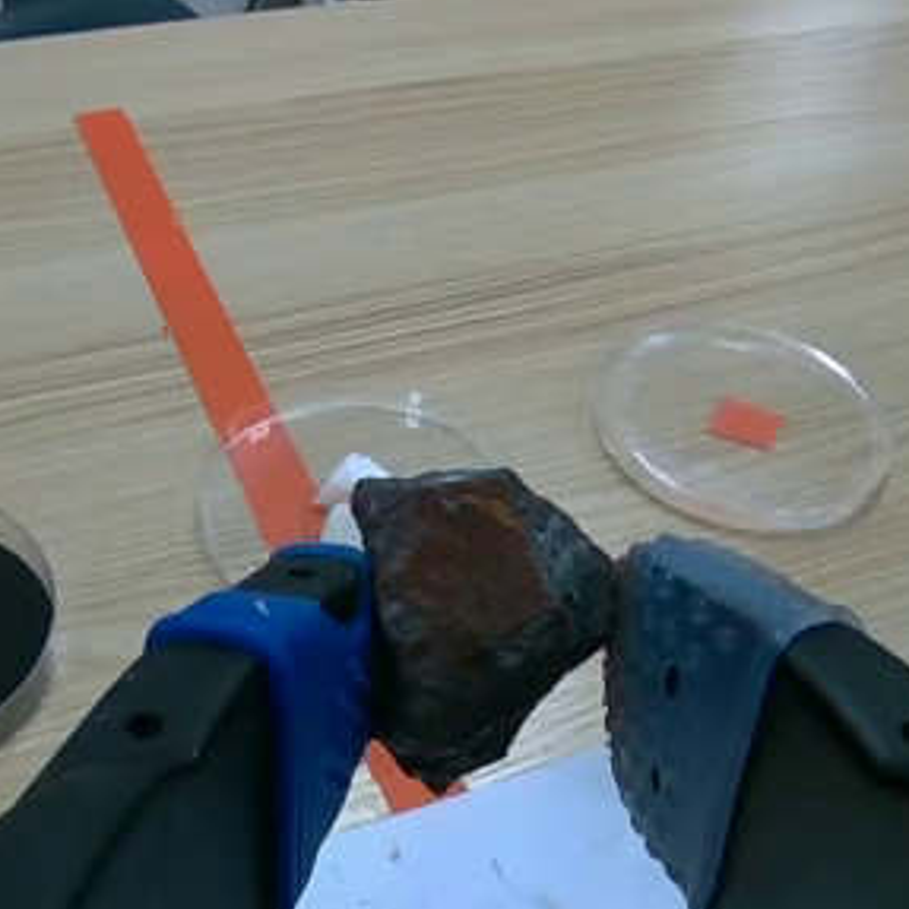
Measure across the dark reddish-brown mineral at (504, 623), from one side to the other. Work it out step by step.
Real span ≈ 2.4 cm
Opposite edges: (380, 635), (617, 613)
Apparent span = √((617 − 380)² + (635 − 613)²) = 238 px
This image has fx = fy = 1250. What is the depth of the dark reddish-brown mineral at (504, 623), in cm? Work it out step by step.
Depth = focal length × real span / apparent span = 1250 × 2.4 / 238 = 12.6 cm
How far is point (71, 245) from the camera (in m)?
0.42
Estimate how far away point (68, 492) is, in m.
0.35
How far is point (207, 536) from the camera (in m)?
0.34
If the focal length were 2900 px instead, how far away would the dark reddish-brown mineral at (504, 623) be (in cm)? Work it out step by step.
Depth = focal length × real span / apparent span = 2900 × 2.4 / 238 = 29.2 cm
